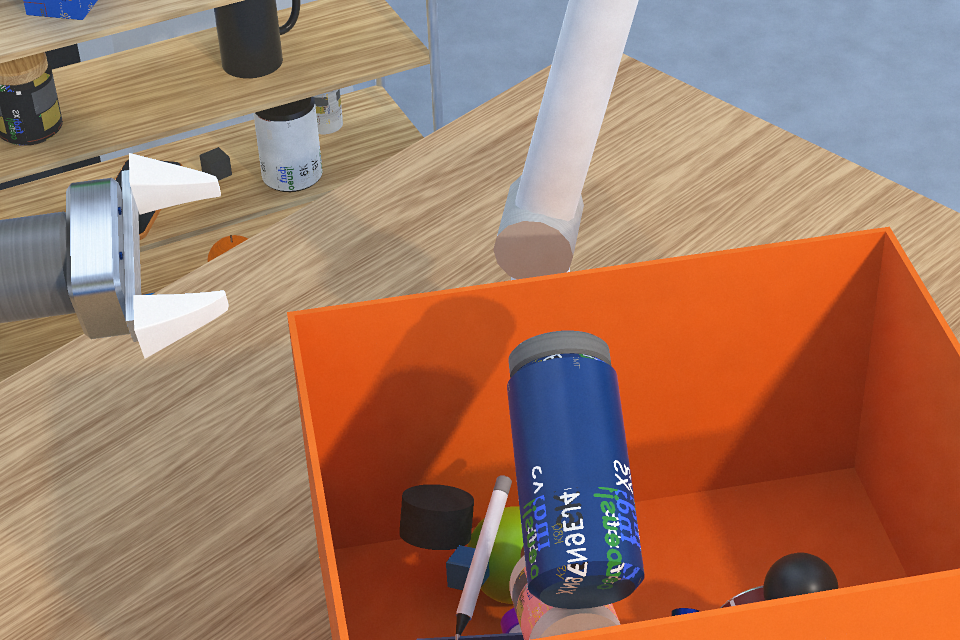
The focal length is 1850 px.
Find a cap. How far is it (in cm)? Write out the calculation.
Pixel: (436, 517)
Edge pixels: (401, 514), (471, 520)
Size in the image = √((471 − 401)² + (520 − 514)²) = 70 px
True size ≈ 4.7 cm
Distance from the camera = focal length × true size ÷ size in the image = 1850 × 4.7 ÷ 70 = 124.2 cm
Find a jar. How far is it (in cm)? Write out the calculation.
Pixel: (573, 472)
Edge pixels: (552, 332), (589, 607)
Size in the image = √((589 − 552)² + (607 − 332)²) = 277 px
True size ≈ 16.0 cm
Distance from the camera = focal length × true size ÷ size in the image = 1850 × 16.0 ÷ 277 = 106.9 cm
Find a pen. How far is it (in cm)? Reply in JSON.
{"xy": [482, 553], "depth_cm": 119.0}
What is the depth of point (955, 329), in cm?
147.3
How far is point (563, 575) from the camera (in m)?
1.014
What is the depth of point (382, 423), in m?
1.241
